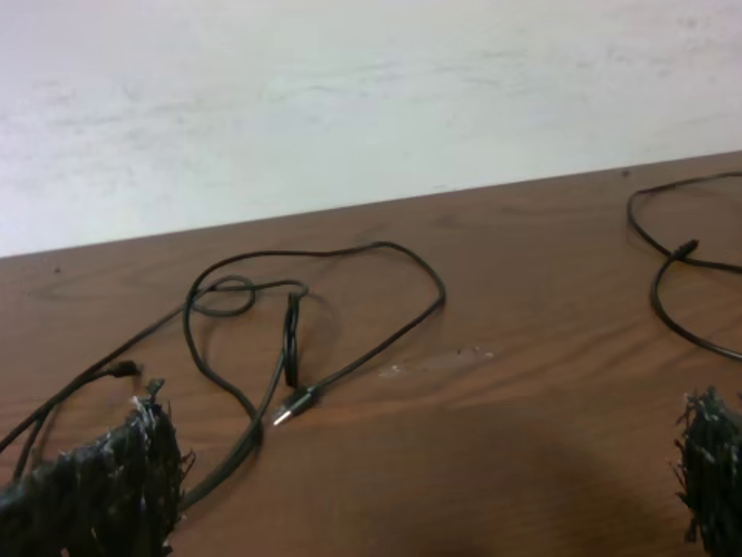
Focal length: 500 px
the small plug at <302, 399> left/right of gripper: Left
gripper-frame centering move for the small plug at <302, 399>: 3.3 in left and 5.7 in down
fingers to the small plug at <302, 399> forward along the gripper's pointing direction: 7.9 in
